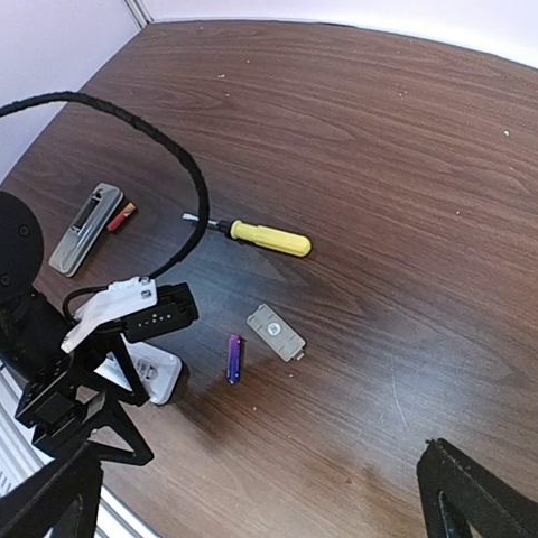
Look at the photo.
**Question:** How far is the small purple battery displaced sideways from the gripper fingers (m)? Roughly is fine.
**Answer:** 0.02 meters left

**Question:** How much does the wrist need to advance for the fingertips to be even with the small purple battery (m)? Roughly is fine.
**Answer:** 0.22 meters

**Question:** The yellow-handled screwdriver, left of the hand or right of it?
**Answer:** right

